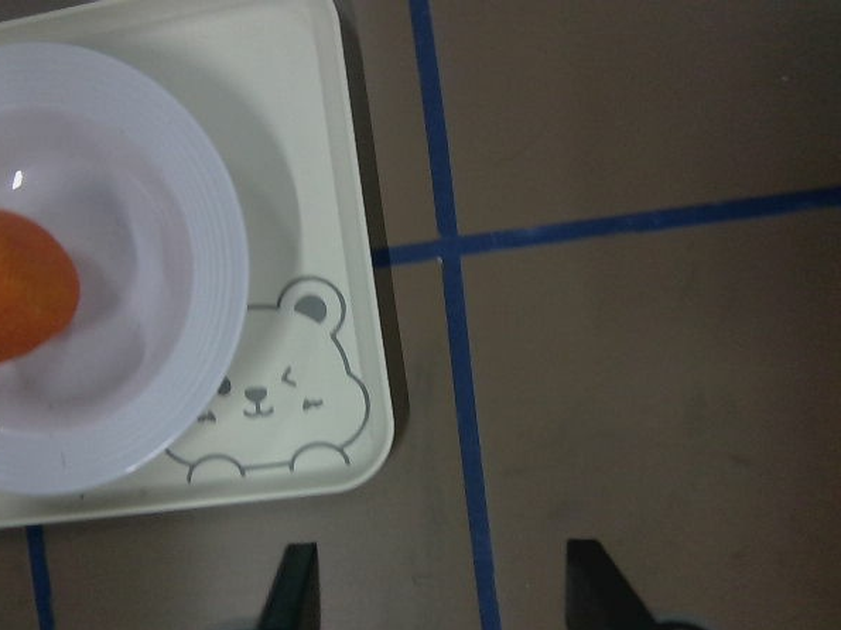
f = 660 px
Compute the x-y correction (gripper frame, no approach) needed to point the gripper at the plate at pixel (212, 283). Answer in a sentence. -> Translate 4.1 inches to the left and 2.6 inches up.
Forward gap along the gripper's axis between gripper tips and the plate at pixel (212, 283)? Tell me briefly. -> 7.3 inches more.
